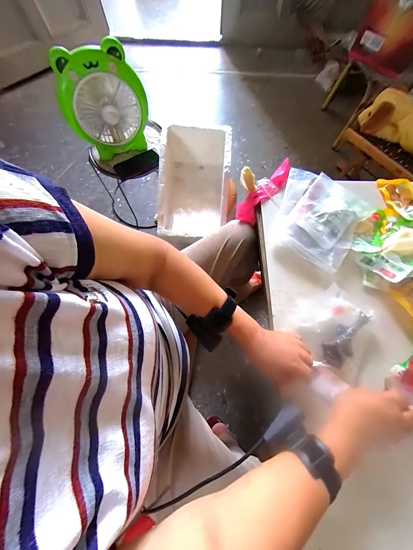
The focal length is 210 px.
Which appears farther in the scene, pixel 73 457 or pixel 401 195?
pixel 401 195

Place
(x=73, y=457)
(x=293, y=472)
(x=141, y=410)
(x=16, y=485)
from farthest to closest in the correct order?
(x=293, y=472)
(x=141, y=410)
(x=73, y=457)
(x=16, y=485)

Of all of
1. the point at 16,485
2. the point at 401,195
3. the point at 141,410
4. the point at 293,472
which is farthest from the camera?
the point at 401,195

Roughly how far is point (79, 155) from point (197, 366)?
1223mm

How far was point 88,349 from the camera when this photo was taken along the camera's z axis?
6.94 inches

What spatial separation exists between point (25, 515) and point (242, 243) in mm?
444

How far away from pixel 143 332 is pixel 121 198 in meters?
0.966

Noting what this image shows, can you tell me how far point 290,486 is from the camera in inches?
9.27

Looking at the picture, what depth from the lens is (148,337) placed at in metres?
0.236

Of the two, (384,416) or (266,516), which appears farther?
(384,416)

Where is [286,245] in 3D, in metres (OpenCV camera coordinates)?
(0.164, -0.060, 0.423)

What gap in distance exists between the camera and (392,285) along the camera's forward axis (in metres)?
0.405

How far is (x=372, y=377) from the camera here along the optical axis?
0.349 meters

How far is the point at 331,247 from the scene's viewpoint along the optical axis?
411 mm

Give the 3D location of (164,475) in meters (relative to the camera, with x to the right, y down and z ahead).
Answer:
(-0.069, 0.331, 0.341)

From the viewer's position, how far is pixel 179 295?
0.319 metres

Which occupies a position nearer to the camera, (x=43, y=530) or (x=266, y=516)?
(x=43, y=530)

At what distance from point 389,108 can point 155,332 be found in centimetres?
106.0

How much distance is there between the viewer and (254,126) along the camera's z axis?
1.122 m

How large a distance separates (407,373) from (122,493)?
17.36 inches

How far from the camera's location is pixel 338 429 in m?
0.278

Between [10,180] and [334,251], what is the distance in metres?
0.473

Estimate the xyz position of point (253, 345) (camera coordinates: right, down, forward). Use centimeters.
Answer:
(7.4, 11.0, 32.5)
